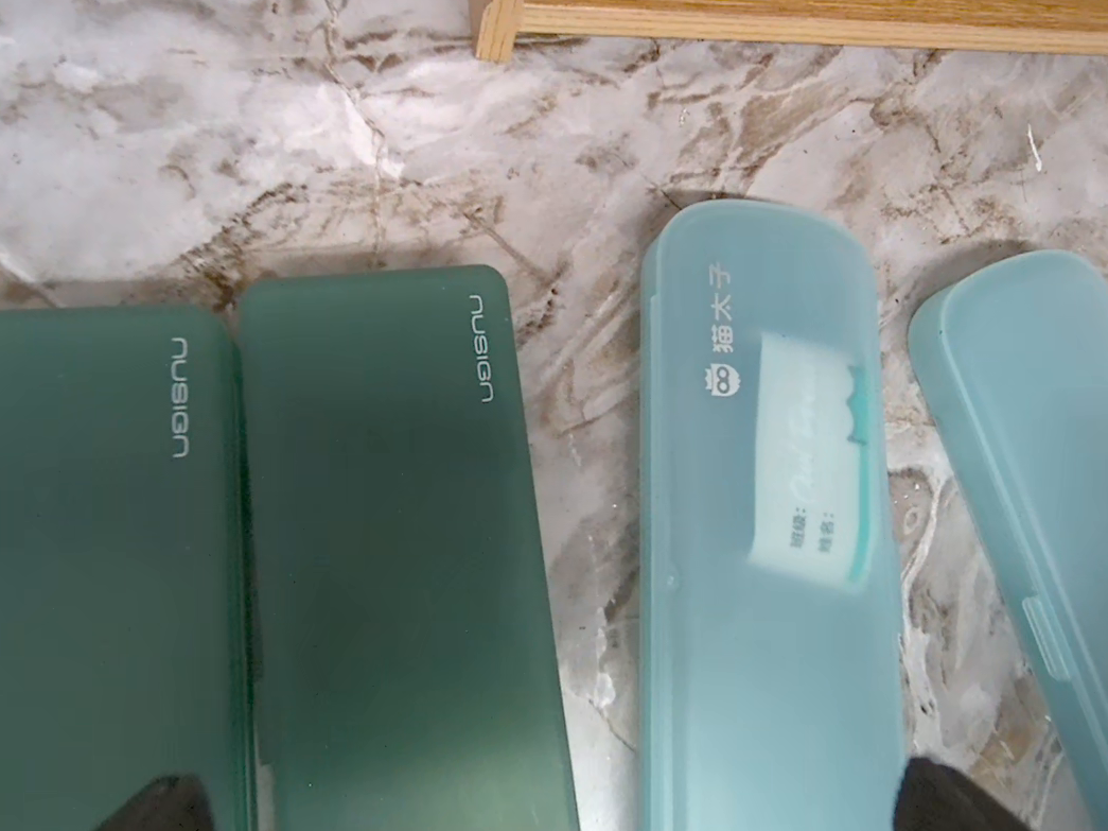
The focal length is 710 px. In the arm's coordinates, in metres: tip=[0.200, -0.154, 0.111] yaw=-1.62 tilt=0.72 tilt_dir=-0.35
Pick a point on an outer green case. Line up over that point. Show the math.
Outer green case: at (62, 529)
Spot straight below the gripper: (473, 700)
Error right in the picture ≈ -0.091 m
Error up in the picture ≈ 0.038 m
Picture right, in the arm's axes = (cos(yaw), sin(yaw)) = (cos(-1.62), sin(-1.62)) = (-0.049, -0.999)
Picture up, in the arm's axes = (-sin(yaw), cos(yaw)) = (0.999, -0.049)
Move = error right × picture right + error up × picture up = -0.091 × (-0.049, -0.999) + 0.038 × (0.999, -0.049) = (0.042, 0.089) m
Goal = tip + move = (0.200, -0.154) + (0.042, 0.089) = (0.242, -0.065) m
Distance to move = √(0.042² + 0.089²) = 0.098 m
Lined up before moving (within 0.02 m)? 0.098 ≥ 0.02, so no
